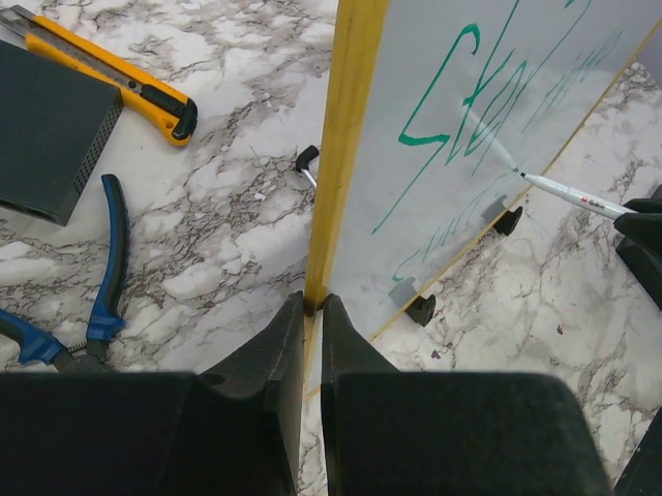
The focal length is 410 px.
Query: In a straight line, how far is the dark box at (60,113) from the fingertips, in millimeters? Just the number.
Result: 230
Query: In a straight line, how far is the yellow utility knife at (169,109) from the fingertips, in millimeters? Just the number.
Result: 220
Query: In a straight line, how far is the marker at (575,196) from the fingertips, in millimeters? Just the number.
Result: 216
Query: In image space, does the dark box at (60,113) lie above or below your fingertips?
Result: above
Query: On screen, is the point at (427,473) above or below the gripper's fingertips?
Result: below
